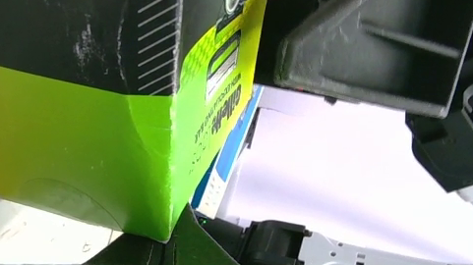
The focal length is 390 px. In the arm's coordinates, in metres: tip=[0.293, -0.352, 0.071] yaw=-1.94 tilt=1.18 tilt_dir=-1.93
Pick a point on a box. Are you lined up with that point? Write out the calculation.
Box: pixel (107, 26)
Where the gripper would land if lowered straight down: (55, 159)
Offset right in the picture ~ -0.020 m (measured parallel to the ground, though from here the point appears right of the landing spot)
Offset up in the picture ~ 0.087 m
Picture right, in the arm's axes = (cos(yaw), sin(yaw)) = (cos(-1.94), sin(-1.94)) = (-0.361, -0.933)
Picture up, in the arm's axes = (-sin(yaw), cos(yaw)) = (0.933, -0.361)
Move = offset right * picture right + offset up * picture up = -0.020 * (-0.361, -0.933) + 0.087 * (0.933, -0.361) = (0.088, -0.013) m
Goal = tip + move = (0.293, -0.352) + (0.088, -0.013) = (0.381, -0.365) m
Distance to move = sqrt(0.088**2 + (-0.013)**2) = 0.089 m
Lined up (within 0.02 m)? 0.089 >= 0.02, so no
